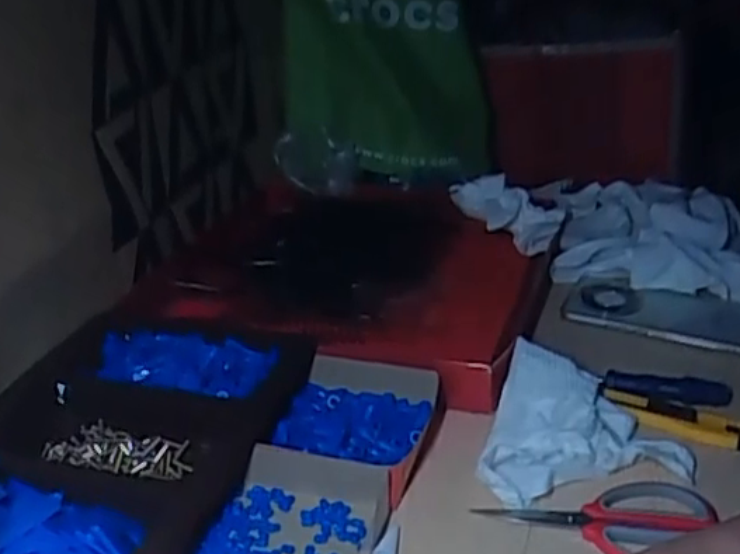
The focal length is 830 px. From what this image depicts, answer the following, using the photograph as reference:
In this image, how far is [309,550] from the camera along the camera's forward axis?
0.513 metres

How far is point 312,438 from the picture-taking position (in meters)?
0.600

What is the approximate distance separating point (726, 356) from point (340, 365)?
1.097 ft

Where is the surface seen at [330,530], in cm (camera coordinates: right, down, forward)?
(-2.5, 16.1, 52.5)

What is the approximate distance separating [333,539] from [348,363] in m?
0.158

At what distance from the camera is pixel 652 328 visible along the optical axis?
2.466 ft

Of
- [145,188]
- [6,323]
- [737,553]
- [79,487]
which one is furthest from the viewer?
[145,188]

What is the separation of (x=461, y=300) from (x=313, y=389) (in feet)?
0.638

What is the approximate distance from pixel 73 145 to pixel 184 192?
185 millimetres

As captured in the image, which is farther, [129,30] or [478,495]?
[129,30]

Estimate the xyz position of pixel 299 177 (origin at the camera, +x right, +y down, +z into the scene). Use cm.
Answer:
(-7.9, -11.2, 93.1)

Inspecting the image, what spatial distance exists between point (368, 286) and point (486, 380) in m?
0.188

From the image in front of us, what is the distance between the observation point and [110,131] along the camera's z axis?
0.687 m

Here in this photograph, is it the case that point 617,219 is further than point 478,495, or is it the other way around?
point 617,219

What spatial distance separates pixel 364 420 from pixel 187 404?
0.131 meters

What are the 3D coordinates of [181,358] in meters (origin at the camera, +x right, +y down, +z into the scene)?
(-0.147, 0.064, 0.650)

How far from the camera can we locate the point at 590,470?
0.562 meters

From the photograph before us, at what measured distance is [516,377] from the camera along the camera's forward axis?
619 mm

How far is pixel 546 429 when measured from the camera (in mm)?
580

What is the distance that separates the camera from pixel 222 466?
0.577 metres

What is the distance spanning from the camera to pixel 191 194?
0.820 m

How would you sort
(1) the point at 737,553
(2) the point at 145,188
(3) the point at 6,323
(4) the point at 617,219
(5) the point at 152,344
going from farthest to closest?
(4) the point at 617,219 > (2) the point at 145,188 > (5) the point at 152,344 > (3) the point at 6,323 > (1) the point at 737,553
